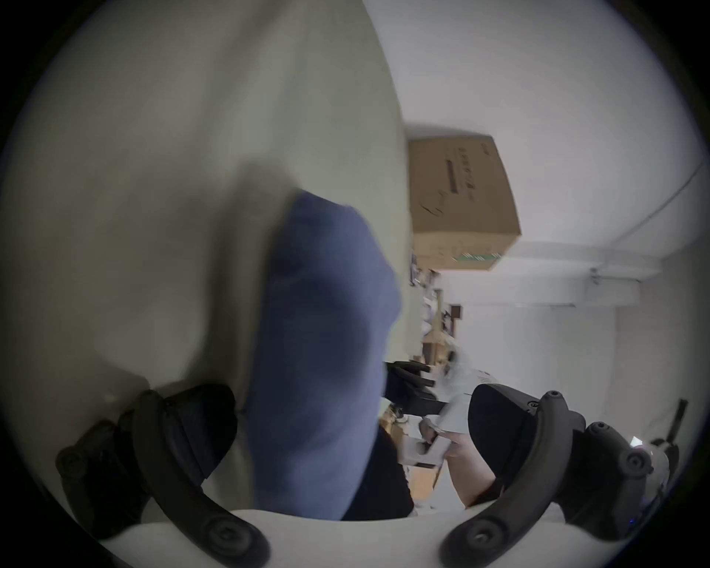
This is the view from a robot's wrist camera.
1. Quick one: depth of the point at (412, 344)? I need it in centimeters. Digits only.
78.2
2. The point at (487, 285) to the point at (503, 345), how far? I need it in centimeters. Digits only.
99.2
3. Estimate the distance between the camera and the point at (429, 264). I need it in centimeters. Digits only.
116.4
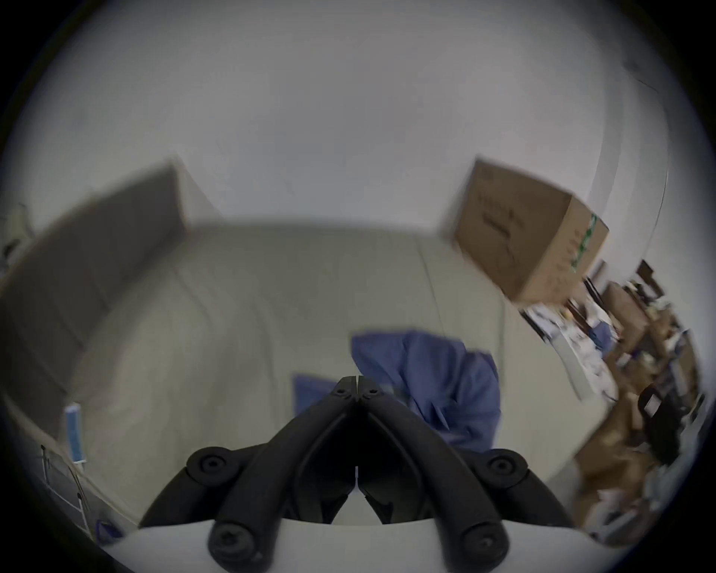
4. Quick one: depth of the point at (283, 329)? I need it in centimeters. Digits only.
45.3
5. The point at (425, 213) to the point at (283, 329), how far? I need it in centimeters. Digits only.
94.2
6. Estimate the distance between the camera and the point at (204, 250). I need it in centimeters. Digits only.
66.2
